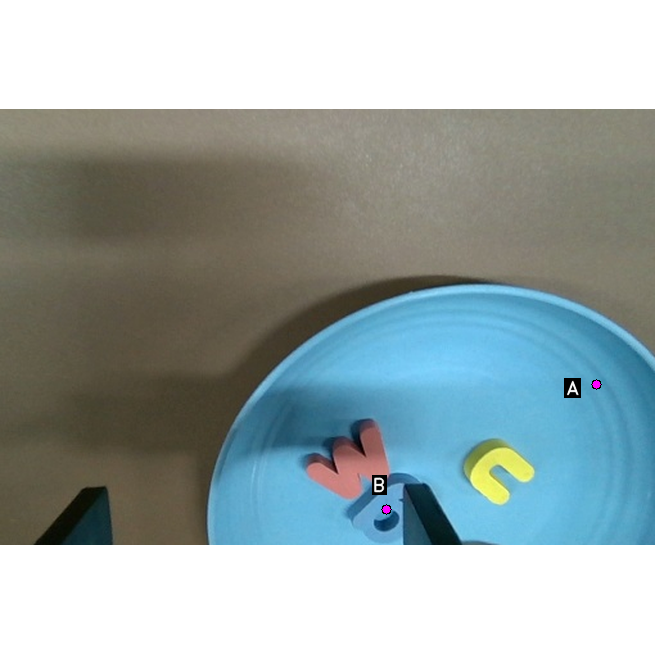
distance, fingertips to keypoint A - 142 mm
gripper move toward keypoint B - right 52 mm, down 31 mm, forward 44 mm
